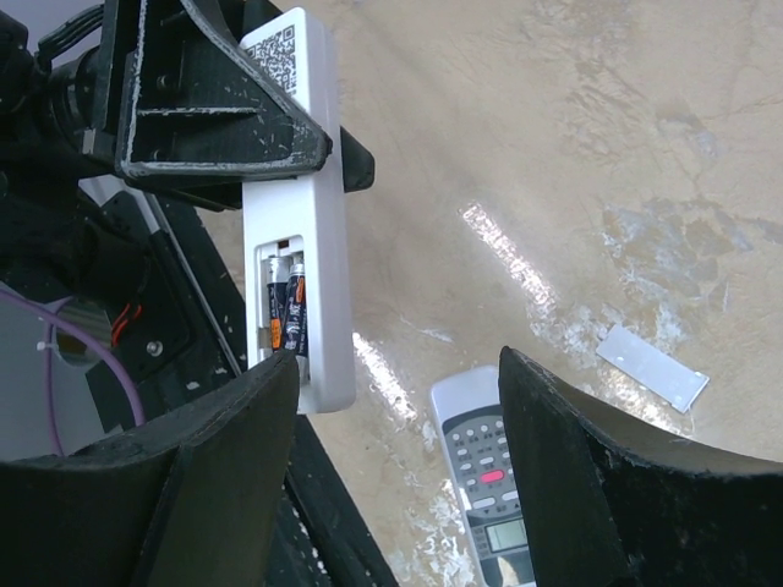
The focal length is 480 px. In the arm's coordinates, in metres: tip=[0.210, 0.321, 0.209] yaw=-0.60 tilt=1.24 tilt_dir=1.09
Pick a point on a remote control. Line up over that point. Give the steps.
Remote control: pixel (466, 400)
Where the gripper would land: (488, 416)
Error right in the image ≈ -0.014 m
Error up in the image ≈ 0.011 m
Image right, in the arm's axes = (cos(yaw), sin(yaw)) = (cos(-0.60), sin(-0.60)) = (0.825, -0.565)
Image up, in the arm's axes = (-sin(yaw), cos(yaw)) = (0.565, 0.825)
Move = error right · image right + error up · image up = -0.014 · (0.825, -0.565) + 0.011 · (0.565, 0.825) = (-0.005, 0.017) m
New position = tip + move = (0.210, 0.321) + (-0.005, 0.017) = (0.205, 0.338) m
Length of the move = √((-0.005)² + 0.017²) = 0.018 m
Lined up before the move (within 0.02 m)? 0.018 < 0.02, so yes
